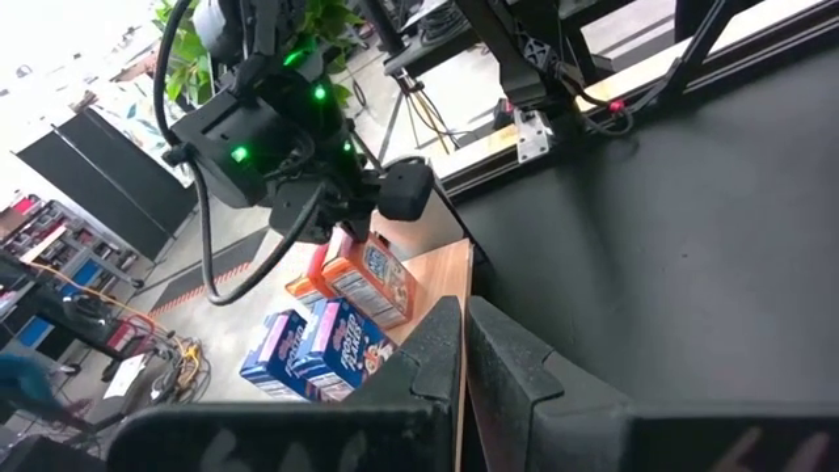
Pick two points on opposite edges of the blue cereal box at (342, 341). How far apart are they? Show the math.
Actual span ~ 8.1 cm
Endpoints: (309, 382), (364, 316)
Span in pixels = sqrt((364 - 309)**2 + (382 - 316)**2) = 86 px
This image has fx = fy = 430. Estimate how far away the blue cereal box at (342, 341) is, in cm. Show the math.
Depth = focal length * actual span / span in pixels = 430 * 8.1 / 86 = 40.5 cm
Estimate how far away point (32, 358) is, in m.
3.358
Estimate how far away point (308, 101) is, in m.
0.338
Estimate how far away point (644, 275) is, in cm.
43.8
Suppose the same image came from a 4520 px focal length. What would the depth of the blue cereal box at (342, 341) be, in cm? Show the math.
Depth = focal length * actual span / span in pixels = 4520 * 8.1 / 86 = 425.7 cm
